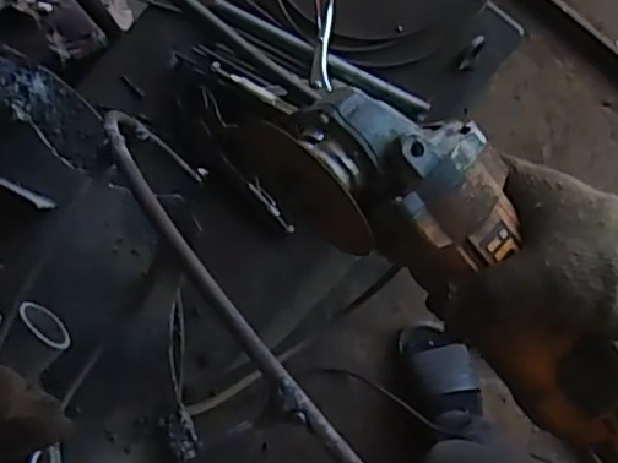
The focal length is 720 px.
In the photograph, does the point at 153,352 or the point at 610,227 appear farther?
the point at 153,352

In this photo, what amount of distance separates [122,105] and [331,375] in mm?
628

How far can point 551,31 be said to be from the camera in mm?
1194

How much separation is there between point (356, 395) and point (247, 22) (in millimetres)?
687

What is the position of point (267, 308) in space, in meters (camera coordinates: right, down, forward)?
(-0.043, 0.080, 0.752)

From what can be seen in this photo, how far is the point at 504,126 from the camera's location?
1.240m

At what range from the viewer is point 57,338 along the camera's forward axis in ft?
1.283

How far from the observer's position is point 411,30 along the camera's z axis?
0.723 meters

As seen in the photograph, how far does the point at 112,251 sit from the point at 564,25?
100.9 cm

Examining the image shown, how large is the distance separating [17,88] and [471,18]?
446mm

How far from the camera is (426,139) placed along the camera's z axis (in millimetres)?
344

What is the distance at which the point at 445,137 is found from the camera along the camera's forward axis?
0.350 meters

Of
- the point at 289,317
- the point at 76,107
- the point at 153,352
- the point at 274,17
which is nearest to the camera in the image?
the point at 153,352

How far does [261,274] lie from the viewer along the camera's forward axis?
743 mm

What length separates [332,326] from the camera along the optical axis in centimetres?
119.4

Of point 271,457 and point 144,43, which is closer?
point 144,43

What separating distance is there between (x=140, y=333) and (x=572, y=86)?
101.5cm

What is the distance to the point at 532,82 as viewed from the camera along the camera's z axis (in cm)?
121.4

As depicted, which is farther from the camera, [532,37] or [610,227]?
[532,37]

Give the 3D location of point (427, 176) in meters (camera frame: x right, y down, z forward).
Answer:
(0.056, -0.026, 0.339)

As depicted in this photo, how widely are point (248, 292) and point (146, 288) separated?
0.326m

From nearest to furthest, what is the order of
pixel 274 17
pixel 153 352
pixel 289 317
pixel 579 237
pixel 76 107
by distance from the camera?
pixel 579 237 < pixel 153 352 < pixel 76 107 < pixel 274 17 < pixel 289 317

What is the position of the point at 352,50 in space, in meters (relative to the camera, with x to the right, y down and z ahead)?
(0.045, -0.185, 0.736)
